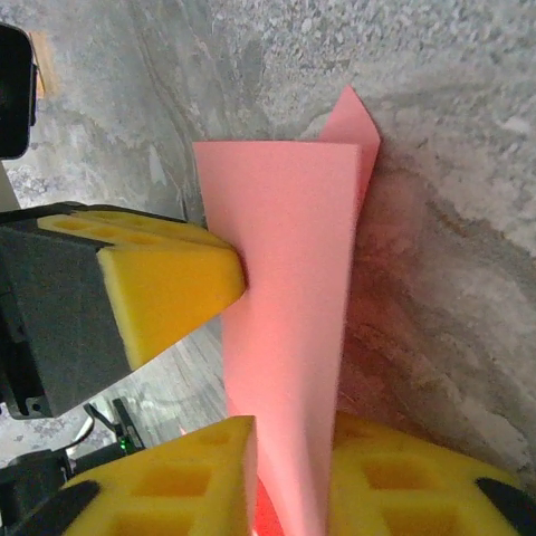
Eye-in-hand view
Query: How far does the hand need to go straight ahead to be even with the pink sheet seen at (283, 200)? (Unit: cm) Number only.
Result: 1.8
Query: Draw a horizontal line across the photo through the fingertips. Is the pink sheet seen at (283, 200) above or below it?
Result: above
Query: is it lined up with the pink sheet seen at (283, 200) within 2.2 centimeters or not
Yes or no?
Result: no
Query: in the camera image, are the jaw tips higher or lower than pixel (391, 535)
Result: higher
